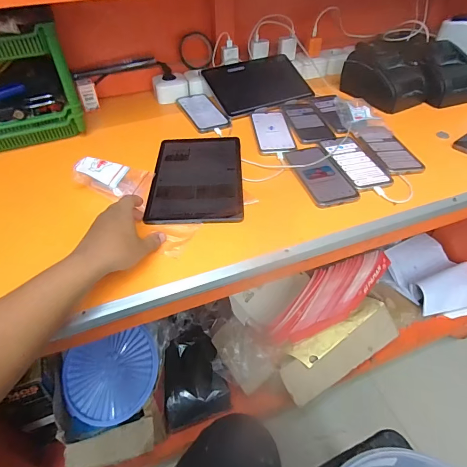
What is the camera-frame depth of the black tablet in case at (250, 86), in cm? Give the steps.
Opposite edges: (201, 71), (314, 95)
Real span across the view: about 29.0 cm
Span in the image = sqrt((314 - 201)^2 + (95 - 71)^2) = 116 px
Focal length: about 350 px
Distance from the camera = focal length * real span / span in the image = 350 * 29.0 / 116 = 87.5 cm
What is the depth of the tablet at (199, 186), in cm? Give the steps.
Opposite edges: (147, 197), (243, 197)
Real span across the view: about 17.8 cm
Span in the image = 243 - 147 = 96 px
Distance from the camera = focal length * real span / span in the image = 350 * 17.8 / 96 = 64.9 cm
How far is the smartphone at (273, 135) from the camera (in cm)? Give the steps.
Opposite edges: (263, 112), (276, 153)
Real span across the view: about 9.5 cm
Span in the image = sqrt((276 - 263)^2 + (153 - 112)^2) = 43 px
Distance from the camera = focal length * real span / span in the image = 350 * 9.5 / 43 = 77.3 cm
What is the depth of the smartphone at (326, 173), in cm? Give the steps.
Opposite edges: (296, 150), (342, 204)
Real span across the view: about 13.2 cm
Span in the image = sqrt((342 - 296)^2 + (204 - 150)^2) = 71 px
Distance from the camera = focal length * real span / span in the image = 350 * 13.2 / 71 = 65.1 cm
